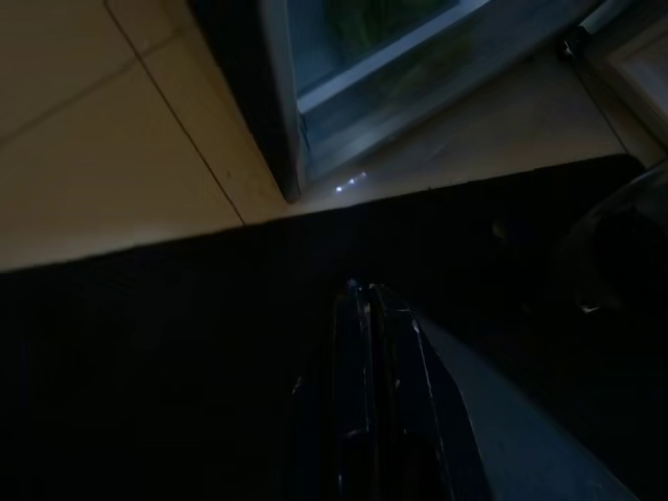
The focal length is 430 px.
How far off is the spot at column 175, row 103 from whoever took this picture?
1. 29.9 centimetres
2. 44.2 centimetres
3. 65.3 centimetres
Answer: 3
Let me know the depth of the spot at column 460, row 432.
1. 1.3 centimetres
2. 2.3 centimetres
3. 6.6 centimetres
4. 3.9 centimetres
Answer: 3
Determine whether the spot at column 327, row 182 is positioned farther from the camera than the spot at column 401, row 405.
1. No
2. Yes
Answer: 2
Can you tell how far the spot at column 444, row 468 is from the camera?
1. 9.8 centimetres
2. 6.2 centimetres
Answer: 2
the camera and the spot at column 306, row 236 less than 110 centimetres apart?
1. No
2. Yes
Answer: 2
